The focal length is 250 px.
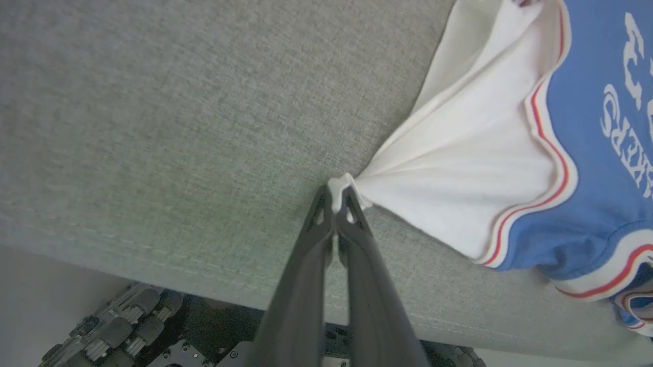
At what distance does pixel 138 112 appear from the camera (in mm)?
78

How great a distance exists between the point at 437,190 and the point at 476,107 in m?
0.043

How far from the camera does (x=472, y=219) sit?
131 millimetres

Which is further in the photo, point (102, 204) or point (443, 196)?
point (443, 196)

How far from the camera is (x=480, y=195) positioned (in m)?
0.126

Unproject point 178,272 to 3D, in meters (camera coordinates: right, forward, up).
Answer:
(-0.059, 0.099, -0.039)

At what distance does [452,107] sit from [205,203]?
110mm

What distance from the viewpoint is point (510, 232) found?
13.7 cm

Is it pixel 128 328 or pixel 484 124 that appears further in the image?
pixel 128 328

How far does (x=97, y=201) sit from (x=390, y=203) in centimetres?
11.1

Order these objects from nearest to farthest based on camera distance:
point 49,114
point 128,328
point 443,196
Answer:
point 49,114 < point 443,196 < point 128,328

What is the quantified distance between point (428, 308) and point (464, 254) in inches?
1.47

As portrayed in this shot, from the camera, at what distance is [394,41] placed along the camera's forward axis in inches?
4.03

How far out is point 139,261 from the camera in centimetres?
9.4

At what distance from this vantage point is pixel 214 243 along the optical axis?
9.8 centimetres

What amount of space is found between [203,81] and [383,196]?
0.271 ft

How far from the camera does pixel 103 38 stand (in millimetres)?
71

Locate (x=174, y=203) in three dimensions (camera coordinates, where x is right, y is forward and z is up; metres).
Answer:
(-0.053, 0.089, -0.010)

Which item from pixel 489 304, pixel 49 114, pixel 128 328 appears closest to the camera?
pixel 49 114

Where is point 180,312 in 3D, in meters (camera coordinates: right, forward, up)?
(-0.160, 0.274, -0.153)

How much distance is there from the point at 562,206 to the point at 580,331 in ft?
0.580

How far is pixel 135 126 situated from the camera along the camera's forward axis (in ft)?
0.259

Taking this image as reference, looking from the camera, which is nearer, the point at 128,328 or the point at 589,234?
the point at 589,234
